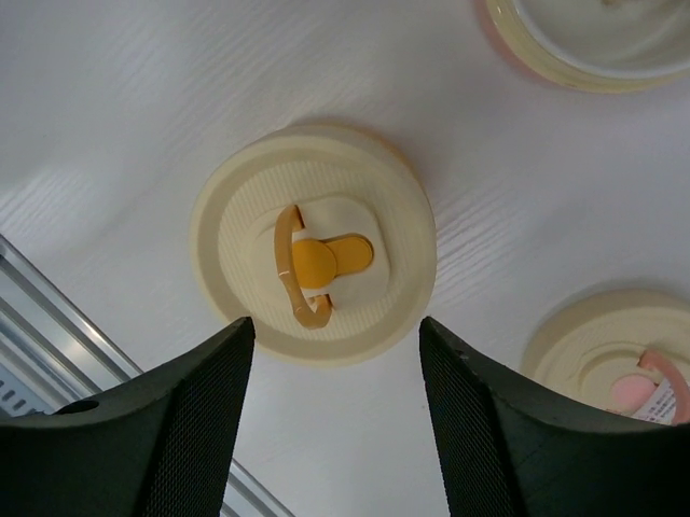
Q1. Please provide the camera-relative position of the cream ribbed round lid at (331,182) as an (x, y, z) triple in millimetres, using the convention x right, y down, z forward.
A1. (-6, -34, 180)

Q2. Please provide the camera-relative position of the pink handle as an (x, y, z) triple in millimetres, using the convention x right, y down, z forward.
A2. (178, 57, 241)

